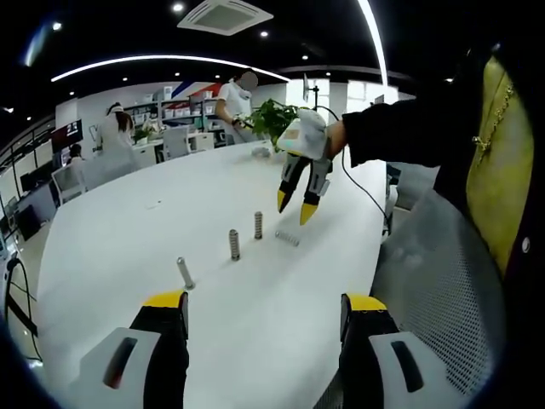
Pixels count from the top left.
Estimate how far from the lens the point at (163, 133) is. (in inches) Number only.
82.8
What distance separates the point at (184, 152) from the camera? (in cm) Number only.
250.8
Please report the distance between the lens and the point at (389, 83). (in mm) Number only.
3043
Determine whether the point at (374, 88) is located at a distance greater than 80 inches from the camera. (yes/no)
yes
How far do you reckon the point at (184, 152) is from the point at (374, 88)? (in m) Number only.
5.211
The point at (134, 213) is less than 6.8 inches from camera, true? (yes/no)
no
